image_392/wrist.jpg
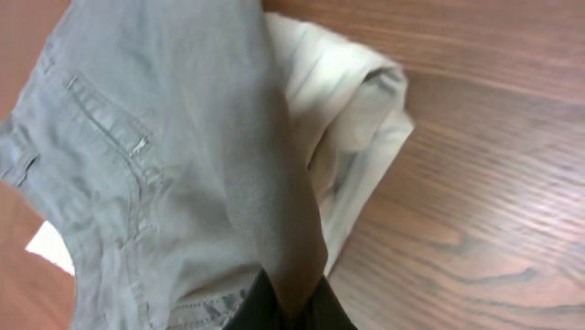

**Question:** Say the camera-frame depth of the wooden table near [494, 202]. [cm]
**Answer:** Approximately 17.3 centimetres.

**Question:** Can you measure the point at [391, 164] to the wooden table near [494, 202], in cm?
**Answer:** The distance is about 6.3 centimetres.

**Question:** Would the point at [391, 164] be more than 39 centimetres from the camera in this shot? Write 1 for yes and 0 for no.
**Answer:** 0

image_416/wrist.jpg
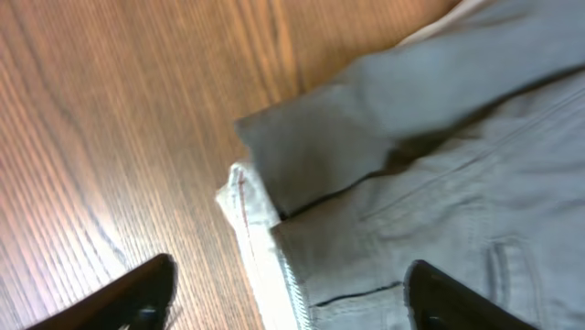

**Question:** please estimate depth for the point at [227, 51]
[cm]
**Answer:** Roughly 20.8 centimetres from the viewpoint.

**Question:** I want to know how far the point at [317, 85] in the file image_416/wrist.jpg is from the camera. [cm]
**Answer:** 21.3 centimetres.

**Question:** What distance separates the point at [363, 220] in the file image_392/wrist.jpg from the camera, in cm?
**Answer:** Depth: 20.5 centimetres.

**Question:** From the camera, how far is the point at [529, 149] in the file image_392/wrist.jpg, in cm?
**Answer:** Its depth is about 16.7 centimetres.

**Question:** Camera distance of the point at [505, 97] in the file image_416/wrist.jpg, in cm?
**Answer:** It's roughly 22.1 centimetres from the lens.

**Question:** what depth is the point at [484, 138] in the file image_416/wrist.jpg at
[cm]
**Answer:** It's 21.4 centimetres away.

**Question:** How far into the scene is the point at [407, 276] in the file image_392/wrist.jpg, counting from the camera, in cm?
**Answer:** 19.2 centimetres.

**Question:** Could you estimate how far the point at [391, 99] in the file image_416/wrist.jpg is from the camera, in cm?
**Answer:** Maybe 20.9 centimetres.

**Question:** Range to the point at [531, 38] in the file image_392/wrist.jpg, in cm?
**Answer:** It's 16.8 centimetres away.

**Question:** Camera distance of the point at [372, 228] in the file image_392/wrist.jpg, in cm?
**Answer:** 20.2 centimetres, roughly.

